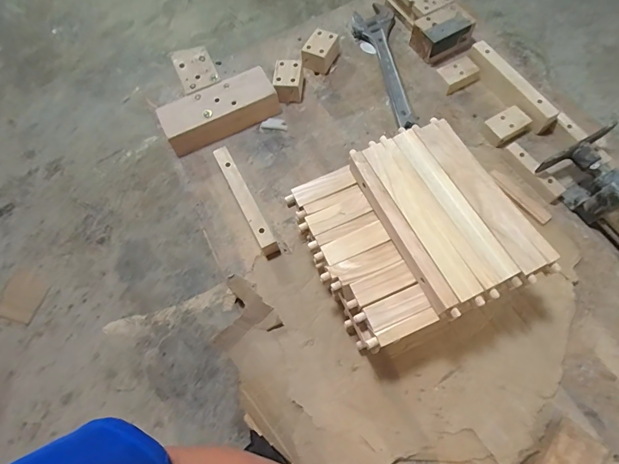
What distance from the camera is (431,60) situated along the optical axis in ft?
2.570

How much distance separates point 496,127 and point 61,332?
5.209 ft

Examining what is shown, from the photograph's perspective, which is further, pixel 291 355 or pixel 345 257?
pixel 291 355

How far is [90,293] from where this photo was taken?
1.466 metres

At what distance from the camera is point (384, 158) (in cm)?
53.2

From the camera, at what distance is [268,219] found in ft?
2.218

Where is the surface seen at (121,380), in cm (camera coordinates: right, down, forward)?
(-69.1, 54.5, 135.2)

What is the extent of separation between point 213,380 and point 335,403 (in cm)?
93.0

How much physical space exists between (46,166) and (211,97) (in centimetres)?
141.6

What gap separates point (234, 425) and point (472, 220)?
1127mm

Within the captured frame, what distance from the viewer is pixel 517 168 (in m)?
0.668

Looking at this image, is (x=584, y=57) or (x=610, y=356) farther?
(x=584, y=57)

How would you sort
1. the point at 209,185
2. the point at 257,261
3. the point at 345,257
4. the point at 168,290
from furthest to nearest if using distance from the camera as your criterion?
the point at 168,290
the point at 209,185
the point at 257,261
the point at 345,257

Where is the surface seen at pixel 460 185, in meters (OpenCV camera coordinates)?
(0.207, -0.063, 0.505)

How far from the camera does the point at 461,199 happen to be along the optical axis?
1.633 feet

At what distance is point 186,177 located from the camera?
2.377ft

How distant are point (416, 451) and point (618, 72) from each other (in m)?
2.052

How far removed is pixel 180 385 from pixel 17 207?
3.505 ft

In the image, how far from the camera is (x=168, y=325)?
4.635 ft

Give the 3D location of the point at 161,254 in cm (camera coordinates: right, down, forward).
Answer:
(-61.7, 9.2, 153.8)

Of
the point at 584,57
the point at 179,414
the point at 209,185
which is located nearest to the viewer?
the point at 209,185

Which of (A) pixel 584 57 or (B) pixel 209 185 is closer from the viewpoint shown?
(B) pixel 209 185

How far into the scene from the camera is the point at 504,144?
0.693 m
